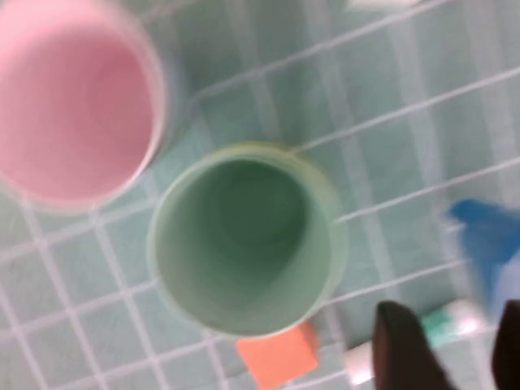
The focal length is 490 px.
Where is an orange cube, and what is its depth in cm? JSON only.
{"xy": [280, 357], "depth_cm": 29.9}
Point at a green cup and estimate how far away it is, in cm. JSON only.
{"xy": [248, 244], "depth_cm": 30.9}
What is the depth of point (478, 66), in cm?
29.3
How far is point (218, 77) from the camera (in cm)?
29.1
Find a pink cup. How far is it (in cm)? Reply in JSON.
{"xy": [84, 91], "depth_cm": 27.1}
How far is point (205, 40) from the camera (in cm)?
28.7
